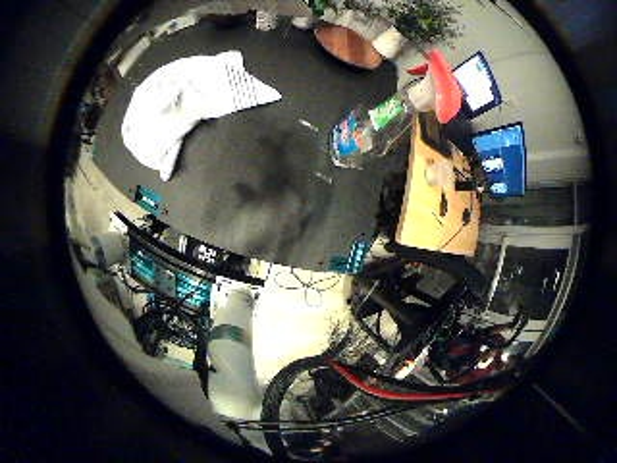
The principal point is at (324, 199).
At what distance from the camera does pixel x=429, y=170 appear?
49.3 centimetres
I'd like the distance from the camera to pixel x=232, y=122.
25.5 centimetres
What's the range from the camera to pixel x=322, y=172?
33.3 centimetres
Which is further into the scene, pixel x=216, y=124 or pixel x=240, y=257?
pixel x=240, y=257
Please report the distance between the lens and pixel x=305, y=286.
115.2 centimetres
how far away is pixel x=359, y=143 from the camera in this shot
23.2 centimetres
